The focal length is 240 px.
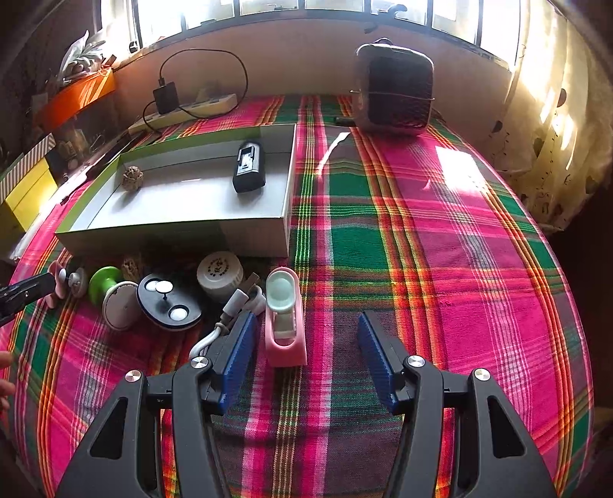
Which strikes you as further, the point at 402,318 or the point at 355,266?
the point at 355,266

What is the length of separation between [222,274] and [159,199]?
14.7 cm

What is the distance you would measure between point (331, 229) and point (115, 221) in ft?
0.72

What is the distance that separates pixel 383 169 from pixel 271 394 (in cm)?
22.6

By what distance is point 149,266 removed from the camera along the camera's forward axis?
0.13 meters

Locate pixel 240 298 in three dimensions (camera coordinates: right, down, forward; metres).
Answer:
(-0.033, 0.022, 0.119)

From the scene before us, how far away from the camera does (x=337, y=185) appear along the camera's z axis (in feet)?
0.68

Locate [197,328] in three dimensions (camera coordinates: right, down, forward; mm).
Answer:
(-63, 42, 125)

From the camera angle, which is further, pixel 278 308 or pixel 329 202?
pixel 329 202

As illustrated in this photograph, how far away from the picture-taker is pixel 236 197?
19.5 centimetres

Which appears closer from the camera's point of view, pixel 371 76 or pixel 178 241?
pixel 178 241

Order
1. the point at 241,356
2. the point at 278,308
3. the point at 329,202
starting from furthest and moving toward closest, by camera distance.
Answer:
1. the point at 329,202
2. the point at 278,308
3. the point at 241,356

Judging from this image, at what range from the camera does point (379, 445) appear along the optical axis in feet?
0.27

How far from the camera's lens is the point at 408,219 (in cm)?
17.6

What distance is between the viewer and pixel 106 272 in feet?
0.38

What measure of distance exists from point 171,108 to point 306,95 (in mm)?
300

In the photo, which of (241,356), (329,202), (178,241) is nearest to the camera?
(241,356)

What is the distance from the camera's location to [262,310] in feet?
0.42

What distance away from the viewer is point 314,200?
19.2 centimetres

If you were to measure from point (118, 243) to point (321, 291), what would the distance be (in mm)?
160

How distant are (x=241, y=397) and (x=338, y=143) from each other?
0.28 m

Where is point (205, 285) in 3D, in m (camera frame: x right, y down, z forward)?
(-0.054, 0.016, 0.121)

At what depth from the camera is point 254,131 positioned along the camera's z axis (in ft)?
0.72
